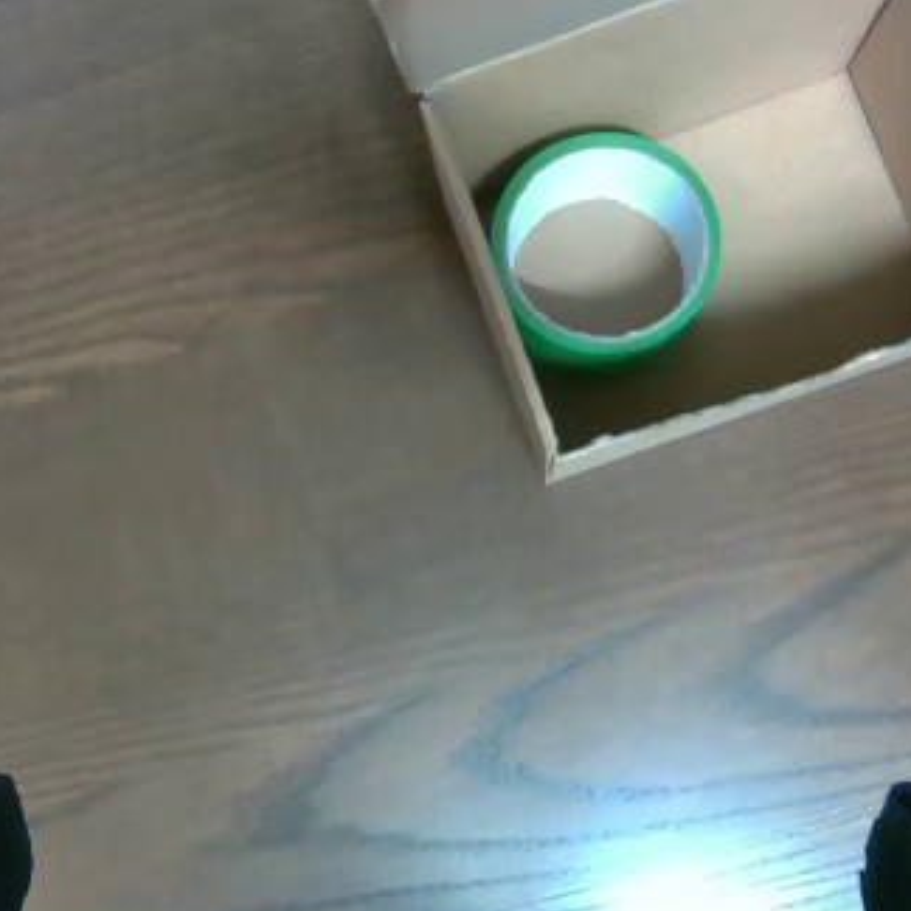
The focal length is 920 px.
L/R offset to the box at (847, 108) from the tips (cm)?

18.0 cm to the right

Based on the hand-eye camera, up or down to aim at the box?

up

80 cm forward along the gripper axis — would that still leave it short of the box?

no

